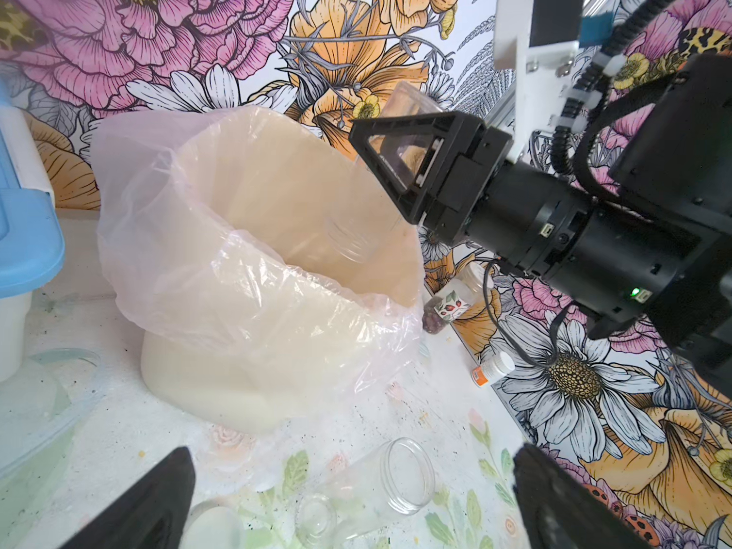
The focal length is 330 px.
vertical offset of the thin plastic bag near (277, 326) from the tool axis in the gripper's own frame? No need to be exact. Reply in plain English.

The TCP, moving up or down in the gripper frame to center on the thin plastic bag near (277, 326), needs to go 0.03 m down.

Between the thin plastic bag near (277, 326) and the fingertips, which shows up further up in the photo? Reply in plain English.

In the photo, the thin plastic bag near (277, 326) appears further up.

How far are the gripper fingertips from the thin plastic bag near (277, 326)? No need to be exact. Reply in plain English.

From the end effector fingertips to the thin plastic bag near (277, 326) it is 0.13 m.

